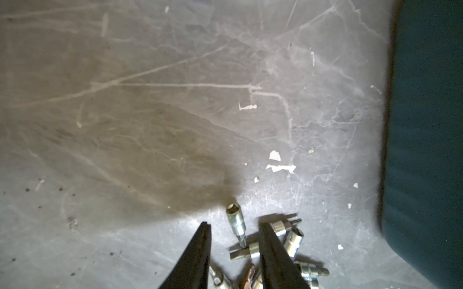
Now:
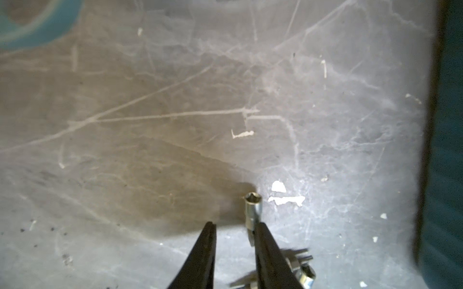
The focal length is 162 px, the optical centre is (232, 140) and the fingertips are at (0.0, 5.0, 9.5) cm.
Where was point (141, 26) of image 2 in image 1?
[168, 5]
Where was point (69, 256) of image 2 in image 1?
[74, 218]
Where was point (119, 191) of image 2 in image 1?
[133, 153]
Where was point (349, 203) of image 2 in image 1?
[330, 173]
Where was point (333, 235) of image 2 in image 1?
[317, 202]
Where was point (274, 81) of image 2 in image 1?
[274, 64]
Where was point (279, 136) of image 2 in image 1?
[276, 111]
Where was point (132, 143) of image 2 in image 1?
[150, 107]
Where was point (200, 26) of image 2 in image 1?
[218, 12]
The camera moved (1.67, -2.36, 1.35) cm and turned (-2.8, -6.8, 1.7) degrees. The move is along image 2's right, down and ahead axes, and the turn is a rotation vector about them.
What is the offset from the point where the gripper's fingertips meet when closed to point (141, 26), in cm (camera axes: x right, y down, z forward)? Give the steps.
Match in image 1: (168, 5)
Lens distortion: small
Without the rotation = (168, 5) rotated by (2.8, 6.8, -1.7) degrees = (183, -1)
Parallax in x = 183 − 141 = 42 px
Pixels from centre = 183 − 232 = -49 px
Depth = (focal length × move right − pixels from centre × move ahead) ÷ parallax = (162 × 1.67 − (-49) × 1.35) ÷ 42 = (270.54 − (-66.15)) ÷ 42 = 336.69 ÷ 42 = 8.0 cm
Right of the camera ≈ -4.5 cm
Down from the camera ≈ -5.3 cm
Offset = (right, down, depth) − fingertips = (-4.5, -5.3, 8.0) − (0.0, 5.0, 9.5) = (-4.5, -10.3, -1.5) cm
Between the fingers? no
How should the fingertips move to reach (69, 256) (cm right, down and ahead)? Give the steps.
Match in image 1: (74, 218)
Lens distortion: small
Without the rotation = (74, 218) rotated by (2.8, 6.8, -1.7) degrees = (112, 205)
Parallax in y = 205 − 256 = -51 px
Pixels from centre = 205 − 140 = 65 px
Depth = (focal length × move down − pixels from centre × move ahead) ÷ parallax = (162 × (-2.36) − 65 × 1.35) ÷ (-51) = (-382.32 − 87.75) ÷ (-51) = -470.07 ÷ (-51) = 9.2 cm
Right of the camera ≈ -9.4 cm
Down from the camera ≈ 6.2 cm
Offset = (right, down, depth) − fingertips = (-9.4, 6.2, 9.2) − (0.0, 5.0, 9.5) = (-9.4, 1.2, -0.3) cm
Between the fingers? no
